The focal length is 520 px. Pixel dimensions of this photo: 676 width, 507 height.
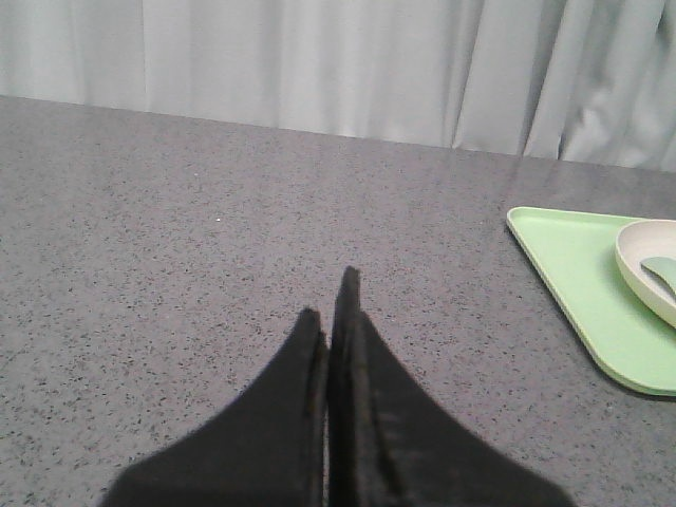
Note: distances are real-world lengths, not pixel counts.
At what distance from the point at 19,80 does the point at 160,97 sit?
188 millimetres

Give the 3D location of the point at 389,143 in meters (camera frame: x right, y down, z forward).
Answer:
(0.074, -0.128, 0.765)

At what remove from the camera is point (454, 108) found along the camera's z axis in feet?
2.465

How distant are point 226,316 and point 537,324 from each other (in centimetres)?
25.0

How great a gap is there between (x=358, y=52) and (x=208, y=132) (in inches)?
9.15

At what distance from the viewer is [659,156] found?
79.9cm

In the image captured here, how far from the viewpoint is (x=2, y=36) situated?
68.6 centimetres

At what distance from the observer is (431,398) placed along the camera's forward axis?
0.271ft

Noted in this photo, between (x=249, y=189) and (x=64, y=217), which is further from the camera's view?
(x=249, y=189)

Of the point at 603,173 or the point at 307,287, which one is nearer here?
the point at 307,287

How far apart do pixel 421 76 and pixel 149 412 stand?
0.577 meters

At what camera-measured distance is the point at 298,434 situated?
69 millimetres

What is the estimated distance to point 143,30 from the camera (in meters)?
0.687

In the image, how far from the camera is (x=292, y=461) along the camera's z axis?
0.204ft

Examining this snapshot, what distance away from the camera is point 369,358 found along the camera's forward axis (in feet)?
0.309

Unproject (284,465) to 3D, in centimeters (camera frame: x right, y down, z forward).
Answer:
(-0.6, 2.8, 6.1)

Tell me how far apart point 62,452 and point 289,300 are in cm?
18.5

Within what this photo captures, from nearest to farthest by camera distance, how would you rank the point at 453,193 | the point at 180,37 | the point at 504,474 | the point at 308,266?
the point at 504,474
the point at 308,266
the point at 453,193
the point at 180,37

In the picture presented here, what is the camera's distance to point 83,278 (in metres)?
0.407

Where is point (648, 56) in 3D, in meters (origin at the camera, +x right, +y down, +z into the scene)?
(0.428, -0.240, 0.723)

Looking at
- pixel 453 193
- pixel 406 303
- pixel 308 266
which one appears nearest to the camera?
pixel 406 303

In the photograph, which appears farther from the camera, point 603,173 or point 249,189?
point 603,173

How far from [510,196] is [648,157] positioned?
307mm
